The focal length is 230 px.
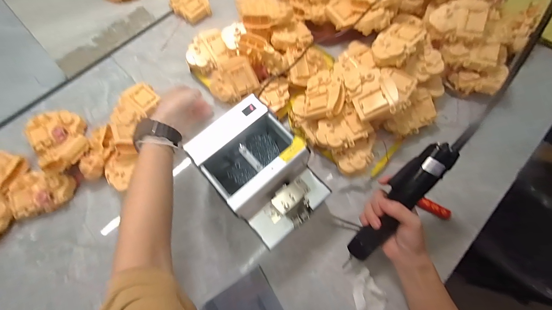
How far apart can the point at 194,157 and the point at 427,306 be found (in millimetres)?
375

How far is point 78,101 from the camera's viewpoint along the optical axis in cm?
51.1

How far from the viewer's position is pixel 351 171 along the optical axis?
1.354 feet

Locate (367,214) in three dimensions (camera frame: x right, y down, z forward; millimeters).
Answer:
(136, 88, 346)

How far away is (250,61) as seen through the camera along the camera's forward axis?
0.432 metres

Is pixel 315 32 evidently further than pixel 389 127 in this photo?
Yes

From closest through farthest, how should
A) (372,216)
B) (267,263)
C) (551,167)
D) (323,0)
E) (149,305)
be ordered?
(149,305), (372,216), (267,263), (323,0), (551,167)

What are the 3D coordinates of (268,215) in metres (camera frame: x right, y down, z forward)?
(-0.012, 0.088, 0.342)

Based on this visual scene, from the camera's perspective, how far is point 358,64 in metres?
0.444

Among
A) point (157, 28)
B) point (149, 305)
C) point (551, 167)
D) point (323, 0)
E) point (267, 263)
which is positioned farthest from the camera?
point (551, 167)

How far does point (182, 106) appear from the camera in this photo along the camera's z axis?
37.6 cm

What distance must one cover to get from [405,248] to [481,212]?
0.670 ft

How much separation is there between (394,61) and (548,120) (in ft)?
1.201

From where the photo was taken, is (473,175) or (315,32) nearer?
(473,175)

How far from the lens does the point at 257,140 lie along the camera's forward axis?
38.0cm

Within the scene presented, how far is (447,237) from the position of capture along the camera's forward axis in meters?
0.404

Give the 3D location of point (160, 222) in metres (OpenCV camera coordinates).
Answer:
(-0.135, 0.078, 0.272)

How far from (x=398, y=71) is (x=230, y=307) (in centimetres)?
48.5

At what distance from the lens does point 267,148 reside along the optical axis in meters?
0.381

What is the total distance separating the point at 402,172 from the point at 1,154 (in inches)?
27.77

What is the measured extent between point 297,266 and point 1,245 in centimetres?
52.1

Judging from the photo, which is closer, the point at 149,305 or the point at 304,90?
the point at 149,305

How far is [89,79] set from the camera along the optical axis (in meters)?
0.530
